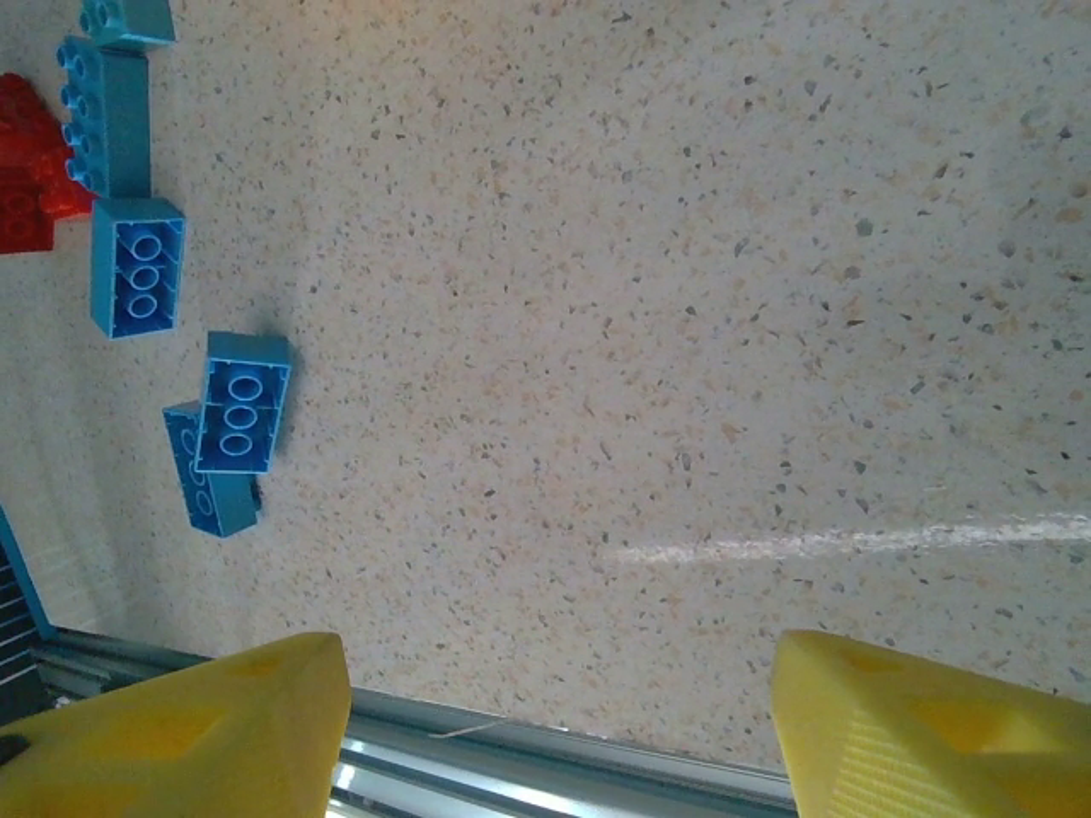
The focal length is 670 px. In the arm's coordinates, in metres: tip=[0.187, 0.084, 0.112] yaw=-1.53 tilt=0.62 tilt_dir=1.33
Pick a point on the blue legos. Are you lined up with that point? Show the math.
Blue legos: pixel (237, 401)
Where the gripper would land, going straight down: (781, 448)
Error right in the image ≈ -0.219 m
Error up in the image ≈ -0.014 m, after correcting for the viewing angle (in raw pixels, the point is above the landing spot)
Image right, in the arm's axes = (cos(yaw), sin(yaw)) = (cos(-1.53), sin(-1.53)) = (0.041, -0.999)
Image up, in the arm's axes = (-sin(yaw), cos(yaw)) = (0.999, 0.041)
Move = error right × image right + error up × image up = -0.219 × (0.041, -0.999) + (-0.014) × (0.999, 0.041) = (-0.023, 0.218) m
New position = tip + move = (0.187, 0.084) + (-0.023, 0.218) = (0.164, 0.302) m
Distance to move = √((-0.023)² + 0.218²) = 0.219 m
Lined up (within 0.02 m)? 0.219 ≥ 0.02, so no
